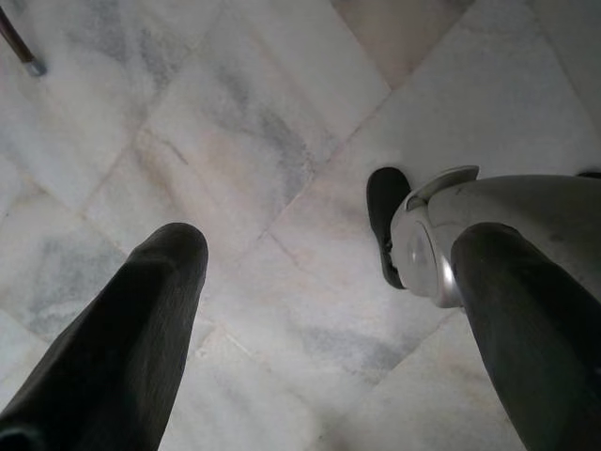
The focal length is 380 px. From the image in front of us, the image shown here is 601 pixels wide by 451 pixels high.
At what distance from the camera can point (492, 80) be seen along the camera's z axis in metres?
0.545

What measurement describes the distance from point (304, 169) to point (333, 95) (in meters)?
0.118

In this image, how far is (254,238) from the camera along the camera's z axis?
618mm

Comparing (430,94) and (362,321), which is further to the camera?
(362,321)

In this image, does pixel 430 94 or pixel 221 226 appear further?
pixel 221 226

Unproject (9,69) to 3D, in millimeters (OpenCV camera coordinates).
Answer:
(-478, -250, 618)

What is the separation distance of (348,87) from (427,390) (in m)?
0.496

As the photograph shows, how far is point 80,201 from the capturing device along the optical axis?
25.19 inches

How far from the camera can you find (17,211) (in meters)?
0.656

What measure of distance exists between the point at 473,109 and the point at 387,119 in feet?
0.407

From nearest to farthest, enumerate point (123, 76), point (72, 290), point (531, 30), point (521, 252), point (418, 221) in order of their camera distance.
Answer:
1. point (521, 252)
2. point (418, 221)
3. point (531, 30)
4. point (123, 76)
5. point (72, 290)

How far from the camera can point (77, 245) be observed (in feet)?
2.139

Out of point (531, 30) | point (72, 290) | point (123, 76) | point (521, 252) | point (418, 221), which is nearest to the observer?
point (521, 252)

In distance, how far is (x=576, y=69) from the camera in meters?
0.532

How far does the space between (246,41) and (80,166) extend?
0.341 metres

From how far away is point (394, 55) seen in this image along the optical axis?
55.4 centimetres

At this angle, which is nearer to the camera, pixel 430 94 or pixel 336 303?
pixel 430 94

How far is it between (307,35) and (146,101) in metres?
0.270

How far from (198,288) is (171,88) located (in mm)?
576

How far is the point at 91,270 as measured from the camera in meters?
0.656

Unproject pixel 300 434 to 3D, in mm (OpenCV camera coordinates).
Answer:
(-6, 363, 657)

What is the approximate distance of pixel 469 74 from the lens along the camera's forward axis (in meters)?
0.548

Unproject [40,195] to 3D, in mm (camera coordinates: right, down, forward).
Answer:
(-448, -48, 646)
